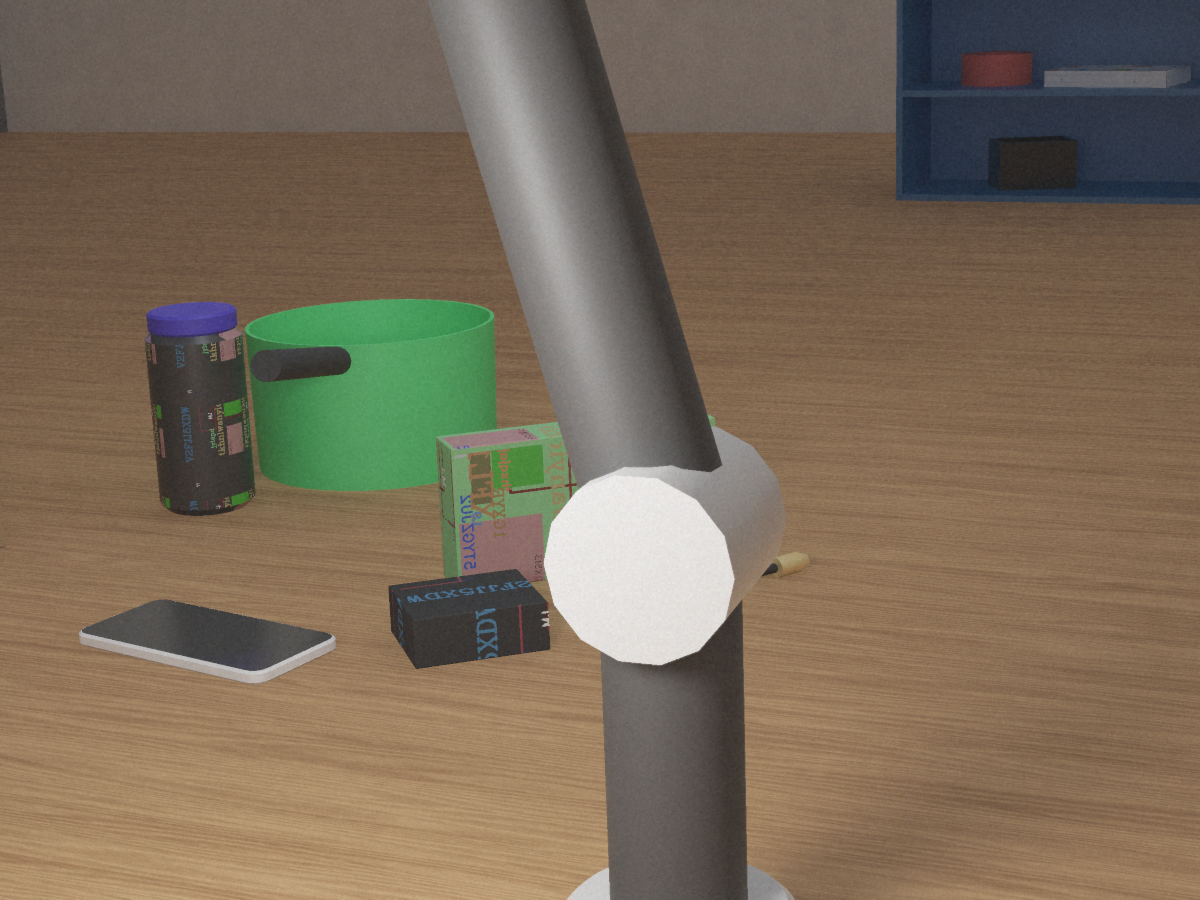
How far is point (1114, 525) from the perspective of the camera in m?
1.336

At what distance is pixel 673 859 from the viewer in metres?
0.722

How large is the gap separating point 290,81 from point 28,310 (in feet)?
7.969

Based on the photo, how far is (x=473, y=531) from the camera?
48.73 inches

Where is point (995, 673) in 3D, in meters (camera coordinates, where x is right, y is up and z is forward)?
(0.220, -0.124, 1.075)

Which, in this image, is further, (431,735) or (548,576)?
(431,735)

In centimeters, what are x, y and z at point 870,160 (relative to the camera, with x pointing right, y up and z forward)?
(50.8, 54.4, 362.6)

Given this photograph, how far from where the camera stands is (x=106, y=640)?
1.159 metres

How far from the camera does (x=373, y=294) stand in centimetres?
237.0

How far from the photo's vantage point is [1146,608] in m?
1.169

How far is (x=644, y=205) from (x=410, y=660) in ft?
1.630

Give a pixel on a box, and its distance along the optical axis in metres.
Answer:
(468, 618), 1.116 metres

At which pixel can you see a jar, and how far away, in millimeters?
(199,408), 1415 millimeters

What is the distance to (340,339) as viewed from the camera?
1651 mm

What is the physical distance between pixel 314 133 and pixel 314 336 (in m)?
3.102

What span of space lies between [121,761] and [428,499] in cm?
49.4

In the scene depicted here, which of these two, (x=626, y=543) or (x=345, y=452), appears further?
(x=345, y=452)

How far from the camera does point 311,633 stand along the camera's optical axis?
1.155 meters

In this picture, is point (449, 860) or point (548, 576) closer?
point (548, 576)
